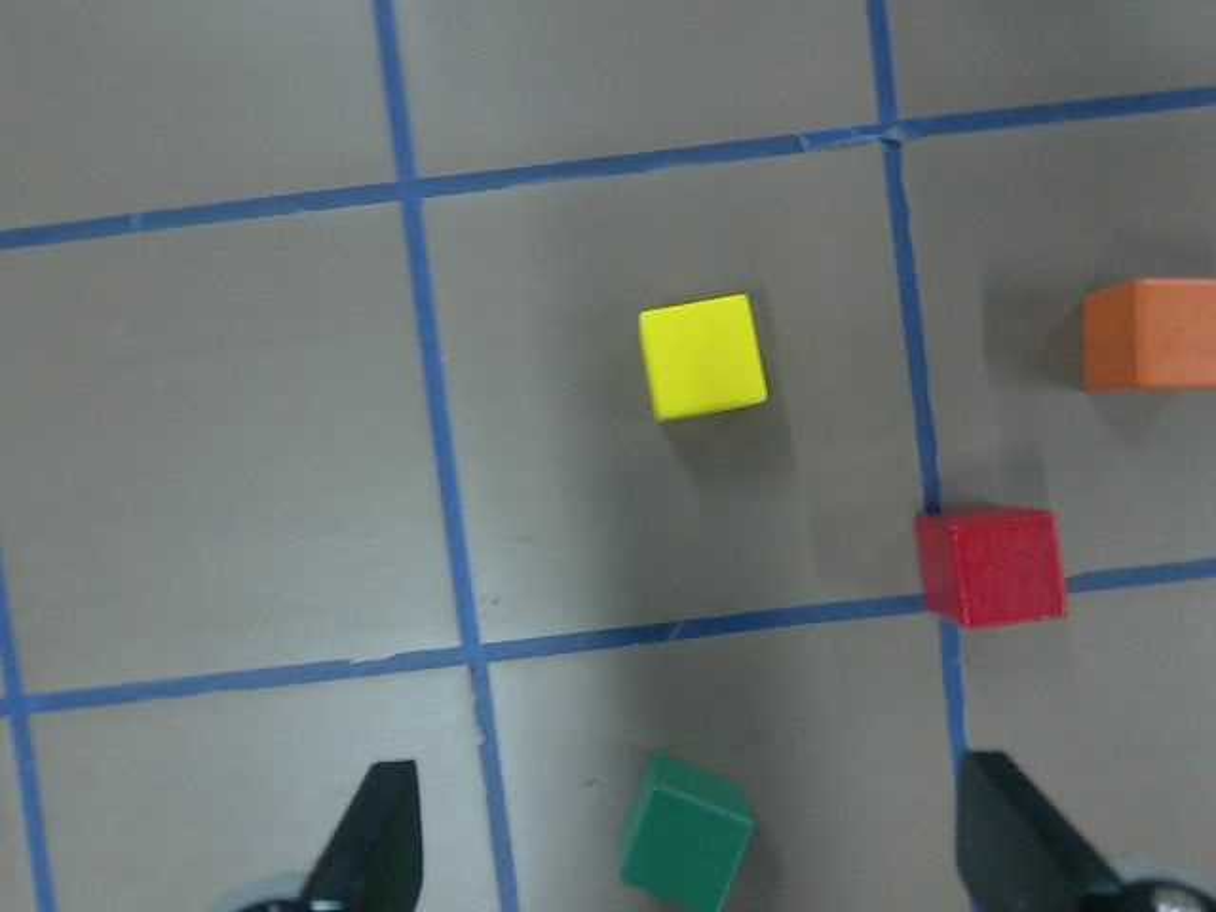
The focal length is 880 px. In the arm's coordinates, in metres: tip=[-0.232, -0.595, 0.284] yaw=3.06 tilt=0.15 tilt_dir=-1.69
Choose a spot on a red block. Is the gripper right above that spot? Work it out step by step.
Red block: pixel (990, 561)
Going straight down, the gripper lands at: (640, 593)
Offset right in the picture ≈ 0.158 m
Offset up in the picture ≈ 0.017 m
Picture right, in the arm's axes = (cos(yaw), sin(yaw)) = (cos(3.06), sin(3.06)) = (-0.997, 0.082)
Picture up, in the arm's axes = (-sin(yaw), cos(yaw)) = (-0.082, -0.997)
Move = offset right · picture right + offset up · picture up = 0.158 · (-0.997, 0.082) + 0.017 · (-0.082, -0.997) = (-0.159, -0.004) m
Target = tip + move = (-0.232, -0.595) + (-0.159, -0.004) = (-0.391, -0.599) m
Length of the move = √((-0.159)² + (-0.004)²) = 0.159 m
Lined up (within 0.02 m)? 0.159 ≥ 0.02, so no
